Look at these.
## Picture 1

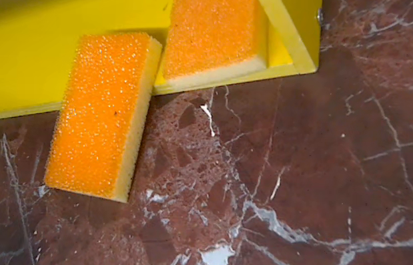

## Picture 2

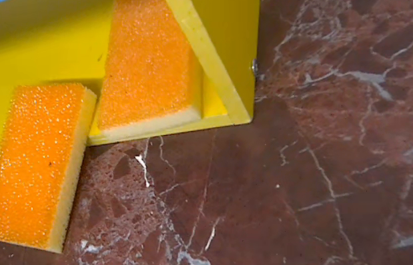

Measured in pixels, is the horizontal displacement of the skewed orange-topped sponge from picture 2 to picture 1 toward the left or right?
right
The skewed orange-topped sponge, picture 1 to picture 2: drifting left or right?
left
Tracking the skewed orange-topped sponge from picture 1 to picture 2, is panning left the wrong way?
no
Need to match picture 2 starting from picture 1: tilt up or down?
up
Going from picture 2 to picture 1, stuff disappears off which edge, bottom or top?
top
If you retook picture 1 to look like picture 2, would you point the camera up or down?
up
